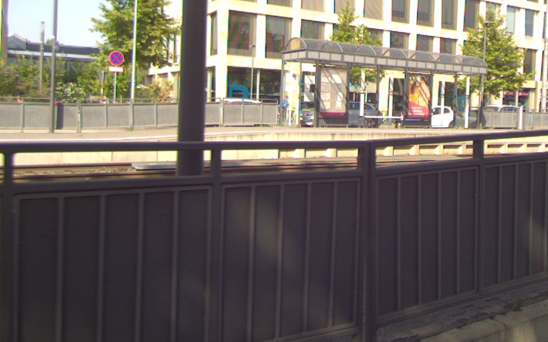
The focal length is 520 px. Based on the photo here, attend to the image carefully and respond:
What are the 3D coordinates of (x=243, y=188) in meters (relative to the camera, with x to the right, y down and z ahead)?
(-0.32, 0.18, 5.89)

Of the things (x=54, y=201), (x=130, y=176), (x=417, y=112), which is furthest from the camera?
(x=417, y=112)

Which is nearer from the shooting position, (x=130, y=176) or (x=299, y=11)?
(x=130, y=176)

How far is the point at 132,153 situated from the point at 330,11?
2963cm

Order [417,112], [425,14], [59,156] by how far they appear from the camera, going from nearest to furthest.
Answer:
[59,156]
[417,112]
[425,14]

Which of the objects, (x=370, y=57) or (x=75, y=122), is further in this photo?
(x=370, y=57)

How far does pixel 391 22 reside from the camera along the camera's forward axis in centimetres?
4137

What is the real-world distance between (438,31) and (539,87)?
9605 millimetres

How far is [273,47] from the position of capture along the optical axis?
37.8 meters

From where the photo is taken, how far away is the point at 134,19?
2594cm

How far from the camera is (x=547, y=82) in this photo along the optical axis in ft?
135

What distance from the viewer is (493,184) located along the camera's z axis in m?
2.79

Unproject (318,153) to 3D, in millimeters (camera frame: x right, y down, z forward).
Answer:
(1130, -415, 13144)

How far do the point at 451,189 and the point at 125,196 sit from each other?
3.74m

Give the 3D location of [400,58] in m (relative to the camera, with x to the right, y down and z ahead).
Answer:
(4.61, -3.94, 18.40)

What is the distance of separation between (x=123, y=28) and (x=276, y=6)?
1447 centimetres

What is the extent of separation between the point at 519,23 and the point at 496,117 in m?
29.9

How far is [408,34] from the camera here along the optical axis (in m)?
42.2

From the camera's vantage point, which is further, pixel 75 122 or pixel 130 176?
pixel 75 122

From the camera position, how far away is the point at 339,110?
64.4 feet

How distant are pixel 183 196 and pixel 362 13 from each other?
3774 cm

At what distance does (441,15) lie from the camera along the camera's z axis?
43971 mm

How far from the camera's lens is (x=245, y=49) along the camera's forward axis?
36801mm
